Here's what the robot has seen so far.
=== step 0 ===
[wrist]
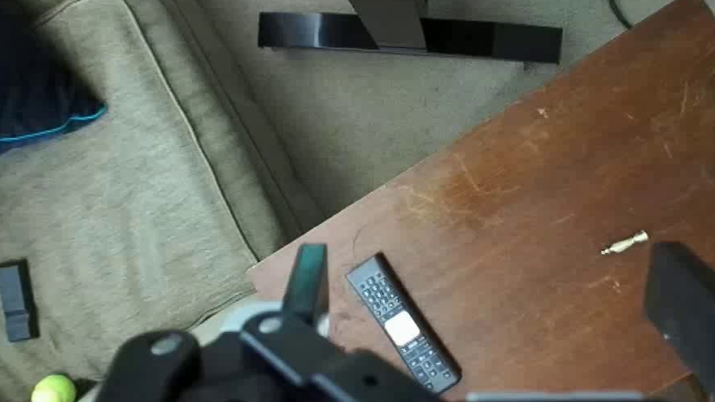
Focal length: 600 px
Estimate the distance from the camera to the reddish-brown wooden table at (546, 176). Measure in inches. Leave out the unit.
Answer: 28.6
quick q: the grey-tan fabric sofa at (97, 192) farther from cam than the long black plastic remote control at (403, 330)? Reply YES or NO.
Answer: YES
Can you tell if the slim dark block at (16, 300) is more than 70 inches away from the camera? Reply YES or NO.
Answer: NO
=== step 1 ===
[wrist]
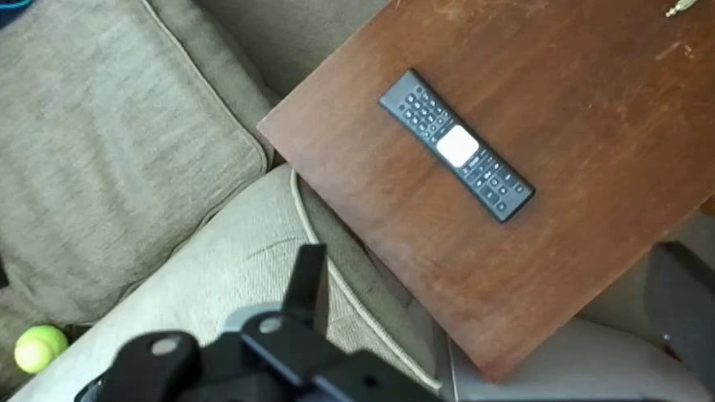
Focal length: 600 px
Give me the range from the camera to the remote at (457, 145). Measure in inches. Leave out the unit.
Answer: 24.4
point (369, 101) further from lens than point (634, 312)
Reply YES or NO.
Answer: NO
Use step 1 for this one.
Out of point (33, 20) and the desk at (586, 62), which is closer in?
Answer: desk at (586, 62)
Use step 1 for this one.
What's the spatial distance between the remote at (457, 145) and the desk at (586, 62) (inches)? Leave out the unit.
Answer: 6.5
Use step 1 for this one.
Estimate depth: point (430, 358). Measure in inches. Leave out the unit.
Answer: 22.5
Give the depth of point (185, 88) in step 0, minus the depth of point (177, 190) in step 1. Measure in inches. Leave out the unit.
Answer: 6.8
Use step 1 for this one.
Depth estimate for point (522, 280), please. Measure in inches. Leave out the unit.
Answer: 25.6
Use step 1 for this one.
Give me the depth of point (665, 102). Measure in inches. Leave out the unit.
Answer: 24.4
